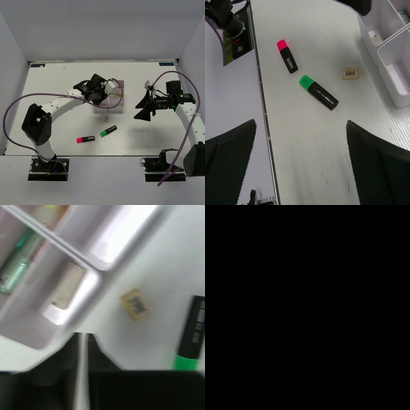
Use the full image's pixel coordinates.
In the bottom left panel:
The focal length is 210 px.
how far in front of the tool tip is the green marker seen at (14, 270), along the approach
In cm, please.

Approximately 10.3 centimetres

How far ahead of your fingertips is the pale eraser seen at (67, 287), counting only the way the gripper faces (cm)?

Approximately 9.6 centimetres

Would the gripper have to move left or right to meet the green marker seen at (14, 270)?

Left

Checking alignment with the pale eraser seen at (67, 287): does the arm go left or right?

Left

